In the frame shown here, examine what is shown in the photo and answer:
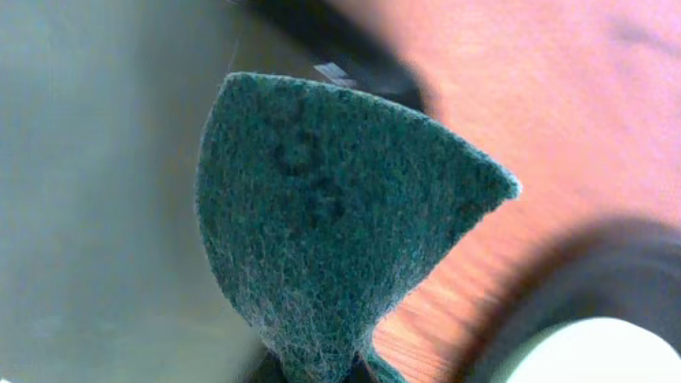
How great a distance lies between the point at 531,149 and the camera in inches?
11.44

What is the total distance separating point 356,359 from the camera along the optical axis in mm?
82

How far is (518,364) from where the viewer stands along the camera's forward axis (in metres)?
0.28

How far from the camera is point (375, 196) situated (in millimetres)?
77

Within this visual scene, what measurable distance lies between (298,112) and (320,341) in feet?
0.13

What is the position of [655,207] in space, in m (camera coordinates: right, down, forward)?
(0.240, 0.012, 0.351)

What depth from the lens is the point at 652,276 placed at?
1.107 ft

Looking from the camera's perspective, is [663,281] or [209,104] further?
[663,281]

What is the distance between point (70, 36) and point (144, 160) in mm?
56

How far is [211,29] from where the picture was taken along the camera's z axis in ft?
0.65

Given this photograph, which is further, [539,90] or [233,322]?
[539,90]

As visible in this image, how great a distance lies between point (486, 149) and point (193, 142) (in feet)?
0.56

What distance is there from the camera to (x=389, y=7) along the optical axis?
0.24 meters

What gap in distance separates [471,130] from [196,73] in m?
0.16

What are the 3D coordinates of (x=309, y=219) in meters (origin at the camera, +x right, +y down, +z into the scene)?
(-0.005, 0.005, 0.075)

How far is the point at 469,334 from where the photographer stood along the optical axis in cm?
27.2

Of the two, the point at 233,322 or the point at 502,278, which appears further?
the point at 502,278

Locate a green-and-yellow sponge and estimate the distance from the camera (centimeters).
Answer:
(330,226), 7.5 centimeters
